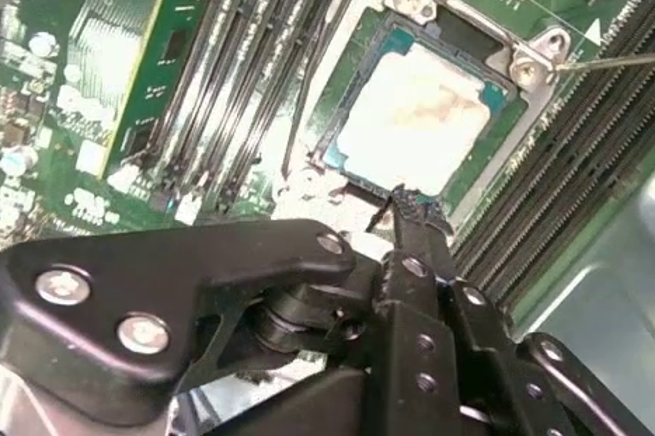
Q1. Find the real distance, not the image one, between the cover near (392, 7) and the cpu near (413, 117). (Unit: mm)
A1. 35 millimetres

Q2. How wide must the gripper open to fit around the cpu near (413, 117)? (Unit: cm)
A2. 4.3 centimetres

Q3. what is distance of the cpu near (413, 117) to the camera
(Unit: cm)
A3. 18.9 centimetres

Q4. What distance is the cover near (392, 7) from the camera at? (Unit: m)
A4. 0.173 metres

